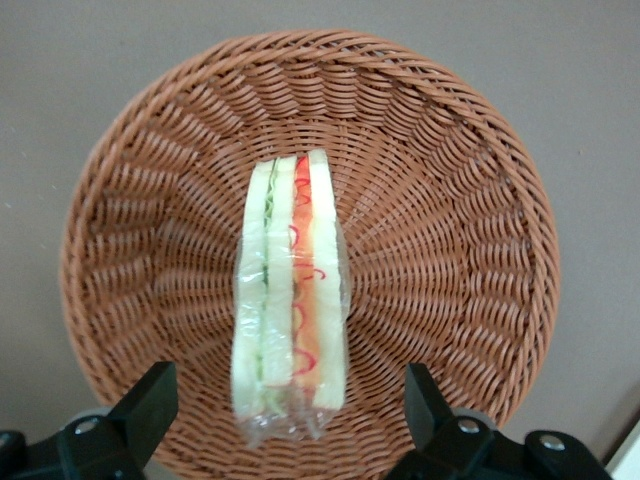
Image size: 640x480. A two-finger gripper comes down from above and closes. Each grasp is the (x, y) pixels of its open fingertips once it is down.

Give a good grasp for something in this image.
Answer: [[223, 336], [358, 309]]

